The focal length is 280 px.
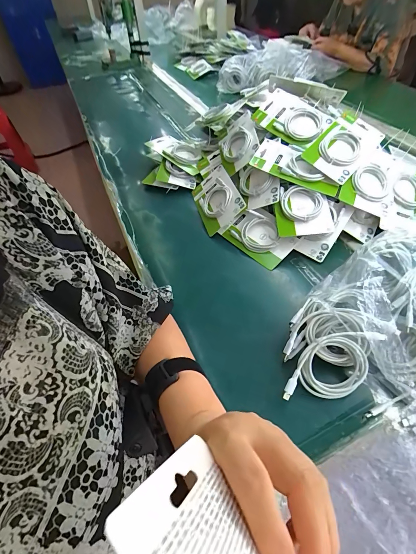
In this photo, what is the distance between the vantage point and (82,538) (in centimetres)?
19.6

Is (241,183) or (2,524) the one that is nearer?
(2,524)

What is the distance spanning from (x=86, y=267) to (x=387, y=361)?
15.43 inches

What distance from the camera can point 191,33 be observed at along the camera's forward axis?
166.8cm

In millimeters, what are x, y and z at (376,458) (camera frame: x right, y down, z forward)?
(201, 216, 337)

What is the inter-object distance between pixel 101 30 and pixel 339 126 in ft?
6.782

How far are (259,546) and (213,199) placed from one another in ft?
1.953

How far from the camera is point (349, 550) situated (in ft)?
0.937

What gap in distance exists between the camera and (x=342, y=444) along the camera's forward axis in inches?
13.70

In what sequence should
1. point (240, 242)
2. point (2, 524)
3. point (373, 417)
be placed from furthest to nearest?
point (240, 242) > point (373, 417) > point (2, 524)

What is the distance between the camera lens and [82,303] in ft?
0.819

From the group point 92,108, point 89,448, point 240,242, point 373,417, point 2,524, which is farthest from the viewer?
point 92,108

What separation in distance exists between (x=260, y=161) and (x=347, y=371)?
446mm

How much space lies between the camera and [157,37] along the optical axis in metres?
1.791

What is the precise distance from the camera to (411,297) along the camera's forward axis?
15.94 inches

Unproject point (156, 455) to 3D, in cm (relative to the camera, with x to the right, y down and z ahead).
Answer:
(-7.2, 25.2, 40.0)

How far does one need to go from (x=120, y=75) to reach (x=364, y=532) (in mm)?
1754

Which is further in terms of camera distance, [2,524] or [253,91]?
[253,91]

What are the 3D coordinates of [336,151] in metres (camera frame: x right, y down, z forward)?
(0.263, -0.258, 0.581)

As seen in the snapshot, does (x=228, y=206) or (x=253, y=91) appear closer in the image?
(x=228, y=206)

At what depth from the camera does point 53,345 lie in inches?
7.98

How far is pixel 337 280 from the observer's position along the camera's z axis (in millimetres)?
464

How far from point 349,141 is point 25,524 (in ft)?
2.393
